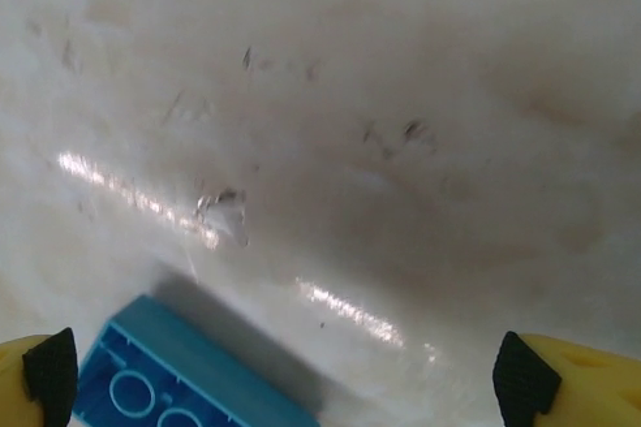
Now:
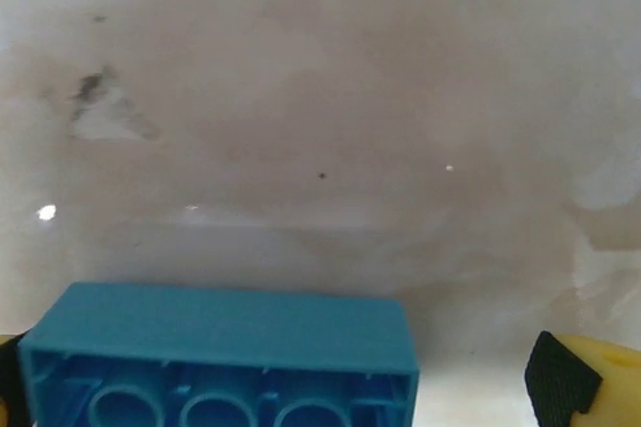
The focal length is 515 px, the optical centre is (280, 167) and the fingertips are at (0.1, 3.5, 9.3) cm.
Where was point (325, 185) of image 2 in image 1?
[320, 332]
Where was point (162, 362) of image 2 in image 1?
[176, 378]
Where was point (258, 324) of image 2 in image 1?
[236, 387]
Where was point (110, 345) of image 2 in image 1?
[153, 350]
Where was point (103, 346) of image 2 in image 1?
[149, 348]
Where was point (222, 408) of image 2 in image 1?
[186, 422]
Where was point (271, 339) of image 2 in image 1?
[240, 401]
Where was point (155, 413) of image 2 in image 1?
[150, 402]
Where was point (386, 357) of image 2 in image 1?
out of view
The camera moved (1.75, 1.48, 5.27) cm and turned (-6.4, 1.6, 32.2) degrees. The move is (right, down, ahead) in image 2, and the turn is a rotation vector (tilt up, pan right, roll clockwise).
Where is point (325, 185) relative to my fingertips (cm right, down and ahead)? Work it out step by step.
In image 1: (320, 332)
Lens distortion: small
With the camera's turn undone = (320, 332) rotated by (6.4, -1.6, -32.2) degrees = (369, 232)
Disparity in y = 232 - 185 = 47 px
Pixels from centre = 232 - 167 = 65 px
Depth = (focal length · move down - pixels from centre · move ahead) / disparity = (515 · 1.48 - 65 · 5.27) / 47 = (762.2 - 342.55) / 47 = 419.65 / 47 = 8.9 cm
Right of the camera = (x - centre x) · depth / focal length = (325 - 280) · 8.9 / 515 = 0.8 cm
Down from the camera = (y - centre y) · depth / focal length = (185 - 167) · 8.9 / 515 = 0.3 cm
Offset = (right, down, depth) - fingertips = (0.8, 0.3, 8.9) - (0.1, 3.5, 9.3) = (0.7, -3.2, -0.4) cm
Between the fingers? no
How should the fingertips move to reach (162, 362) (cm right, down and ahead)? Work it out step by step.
In image 1: (176, 378)
Lens distortion: small
With the camera's turn undone = (176, 378) rotated by (6.4, -1.6, -32.2) degrees = (275, 342)
Disparity in x = 275 - 162 = 113 px
Pixels from centre = 275 - 280 = -5 px
Depth = (focal length · move right - pixels from centre · move ahead) / disparity = (515 · 1.75 - (-5) · 5.27) / 113 = (901.25 - (-26.35)) / 113 = 927.6 / 113 = 8.2 cm
Right of the camera = (x - centre x) · depth / focal length = (162 - 280) · 8.2 / 515 = -1.9 cm
Down from the camera = (y - centre y) · depth / focal length = (362 - 167) · 8.2 / 515 = 3.1 cm
Offset = (right, down, depth) - fingertips = (-1.9, 3.1, 8.2) - (0.1, 3.5, 9.3) = (-2.0, -0.4, -1.1) cm
Between the fingers? yes
